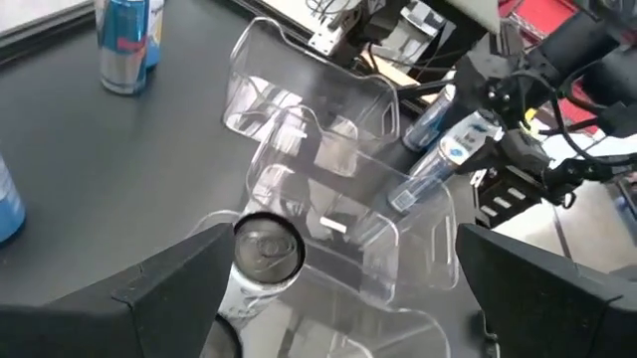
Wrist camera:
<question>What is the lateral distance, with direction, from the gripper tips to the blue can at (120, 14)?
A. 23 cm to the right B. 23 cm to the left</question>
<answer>B</answer>
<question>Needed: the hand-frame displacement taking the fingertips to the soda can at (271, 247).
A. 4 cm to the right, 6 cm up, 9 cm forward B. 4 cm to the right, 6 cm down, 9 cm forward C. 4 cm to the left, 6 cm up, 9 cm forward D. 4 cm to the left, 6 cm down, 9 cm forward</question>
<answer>D</answer>
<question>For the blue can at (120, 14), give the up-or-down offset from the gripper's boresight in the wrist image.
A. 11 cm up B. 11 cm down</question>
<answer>A</answer>
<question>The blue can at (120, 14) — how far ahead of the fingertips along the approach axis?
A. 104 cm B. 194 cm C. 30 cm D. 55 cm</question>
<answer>C</answer>
